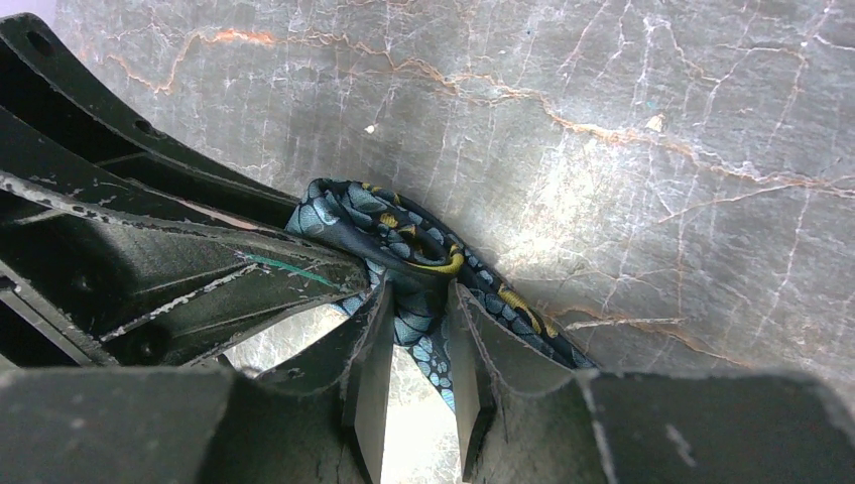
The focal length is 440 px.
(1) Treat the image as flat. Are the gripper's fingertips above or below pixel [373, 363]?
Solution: above
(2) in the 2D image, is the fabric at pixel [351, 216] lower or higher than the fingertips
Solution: higher
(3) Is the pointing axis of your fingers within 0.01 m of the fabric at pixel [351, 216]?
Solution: no
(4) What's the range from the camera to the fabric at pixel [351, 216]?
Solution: roughly 0.148 m
